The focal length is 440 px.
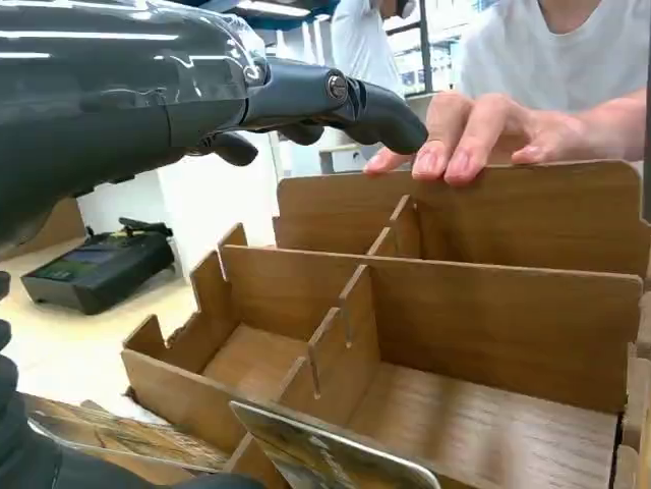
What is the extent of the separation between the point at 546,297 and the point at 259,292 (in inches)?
5.46

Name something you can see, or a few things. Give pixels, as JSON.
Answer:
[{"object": "card", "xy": [335, 459]}]

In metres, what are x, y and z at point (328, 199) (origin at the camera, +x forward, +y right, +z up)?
(0.237, 0.001, 0.024)

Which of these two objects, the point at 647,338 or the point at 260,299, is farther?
the point at 260,299

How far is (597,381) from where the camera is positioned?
0.151 m

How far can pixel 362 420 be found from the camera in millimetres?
178

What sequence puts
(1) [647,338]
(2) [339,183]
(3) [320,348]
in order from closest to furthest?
1. (1) [647,338]
2. (3) [320,348]
3. (2) [339,183]

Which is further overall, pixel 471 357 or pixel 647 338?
pixel 471 357

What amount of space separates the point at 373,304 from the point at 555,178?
0.290 ft

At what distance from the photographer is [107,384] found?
315 millimetres

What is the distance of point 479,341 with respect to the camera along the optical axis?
0.171 meters

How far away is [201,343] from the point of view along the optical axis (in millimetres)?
233

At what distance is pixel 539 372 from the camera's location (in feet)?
0.530

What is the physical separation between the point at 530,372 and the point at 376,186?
107mm

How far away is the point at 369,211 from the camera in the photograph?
22.5 centimetres

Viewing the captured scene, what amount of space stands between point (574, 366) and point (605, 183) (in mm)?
68

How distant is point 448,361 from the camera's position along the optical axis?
18.2 centimetres

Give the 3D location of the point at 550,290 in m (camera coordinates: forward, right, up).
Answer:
(0.147, 0.075, -0.016)
